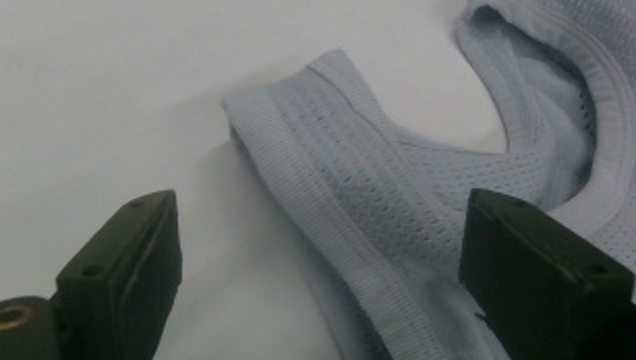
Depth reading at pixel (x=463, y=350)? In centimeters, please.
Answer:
about 13.3 centimetres
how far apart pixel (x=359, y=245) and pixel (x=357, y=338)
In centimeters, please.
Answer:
about 3.3 centimetres
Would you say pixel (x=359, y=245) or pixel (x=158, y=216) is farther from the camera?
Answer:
pixel (x=359, y=245)
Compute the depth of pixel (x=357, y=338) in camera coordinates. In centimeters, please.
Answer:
about 14.6 centimetres
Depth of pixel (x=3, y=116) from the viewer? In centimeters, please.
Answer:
about 14.5 centimetres
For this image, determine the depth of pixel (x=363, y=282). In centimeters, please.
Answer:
about 13.6 centimetres
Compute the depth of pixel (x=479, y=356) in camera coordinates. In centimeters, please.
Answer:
about 13.3 centimetres
